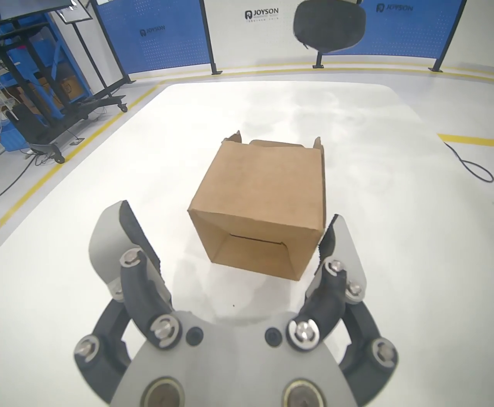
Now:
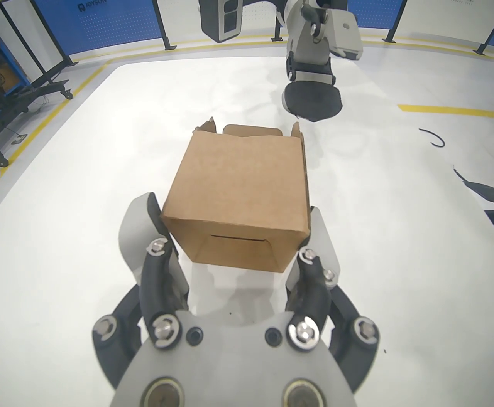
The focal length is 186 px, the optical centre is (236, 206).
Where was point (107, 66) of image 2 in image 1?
[160, 86]
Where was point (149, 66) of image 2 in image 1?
[196, 87]
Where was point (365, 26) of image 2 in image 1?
[411, 55]
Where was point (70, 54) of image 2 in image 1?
[129, 73]
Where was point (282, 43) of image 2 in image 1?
[323, 70]
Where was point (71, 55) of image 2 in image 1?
[130, 74]
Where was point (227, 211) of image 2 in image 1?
[244, 209]
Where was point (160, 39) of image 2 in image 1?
[208, 64]
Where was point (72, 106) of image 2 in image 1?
[125, 118]
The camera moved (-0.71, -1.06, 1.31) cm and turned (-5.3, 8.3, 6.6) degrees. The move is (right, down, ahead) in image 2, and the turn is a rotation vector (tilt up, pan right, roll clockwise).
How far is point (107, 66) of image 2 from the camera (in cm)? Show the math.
Match in image 1: (160, 86)
Lens distortion: too large to triangulate
Depth by eye ≈ 222.6 cm
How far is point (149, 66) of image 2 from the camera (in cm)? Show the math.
Match in image 1: (196, 87)
Lens distortion: too large to triangulate
Depth by eye ≈ 43.7 cm
